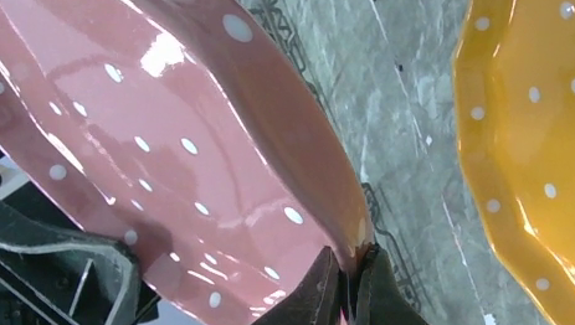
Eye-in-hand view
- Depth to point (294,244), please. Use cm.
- Around 15.9 cm
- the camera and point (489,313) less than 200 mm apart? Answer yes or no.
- No
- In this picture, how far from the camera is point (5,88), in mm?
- Around 224 mm
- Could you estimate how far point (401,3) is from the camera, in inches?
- Around 13.6 in
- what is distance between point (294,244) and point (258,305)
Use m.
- Around 0.053 m
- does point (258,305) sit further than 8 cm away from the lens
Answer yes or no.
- Yes
